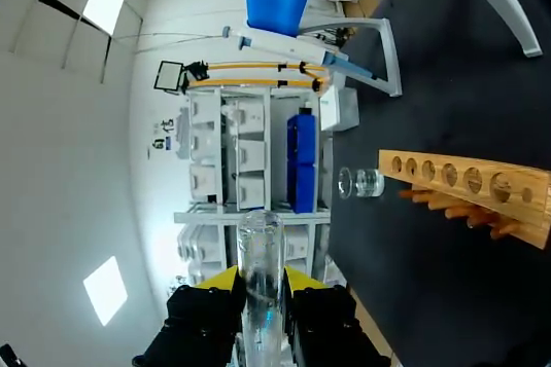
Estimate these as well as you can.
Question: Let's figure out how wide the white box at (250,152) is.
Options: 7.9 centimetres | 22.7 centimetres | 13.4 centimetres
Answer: 22.7 centimetres

